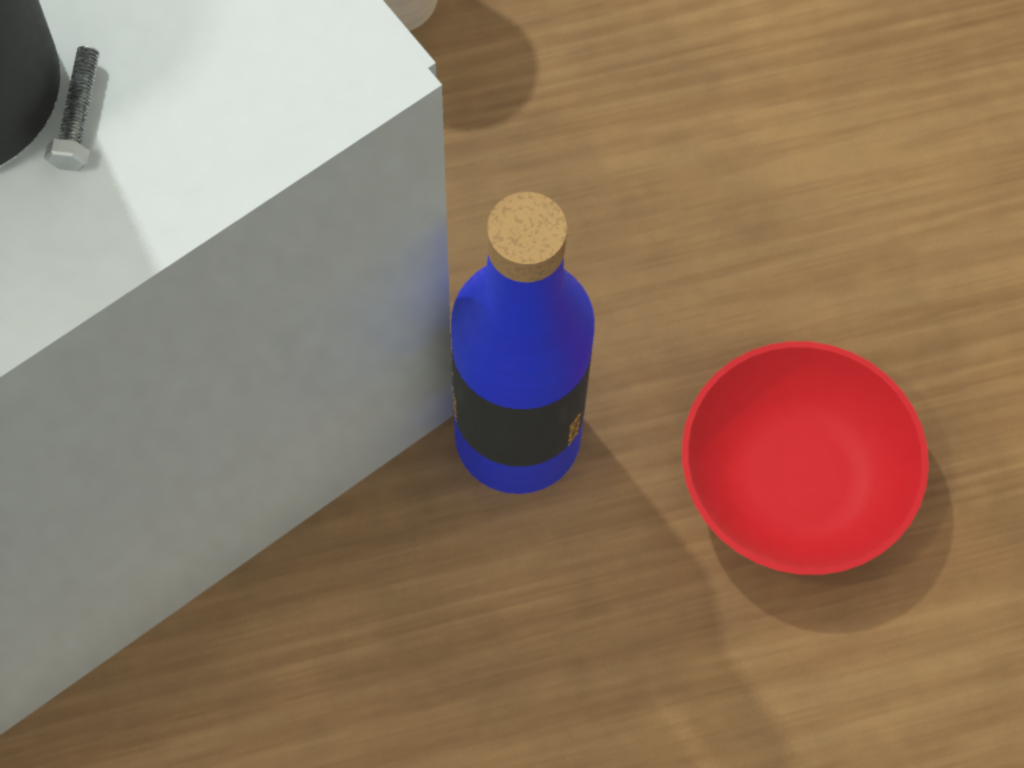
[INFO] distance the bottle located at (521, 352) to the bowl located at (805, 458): 8.2 inches
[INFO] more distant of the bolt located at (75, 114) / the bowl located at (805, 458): the bowl
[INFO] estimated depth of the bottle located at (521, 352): 34.8 inches
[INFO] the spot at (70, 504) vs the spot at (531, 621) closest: the spot at (70, 504)
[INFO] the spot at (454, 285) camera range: 42.1 inches
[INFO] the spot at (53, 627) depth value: 36.2 inches
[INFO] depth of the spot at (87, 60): 28.8 inches
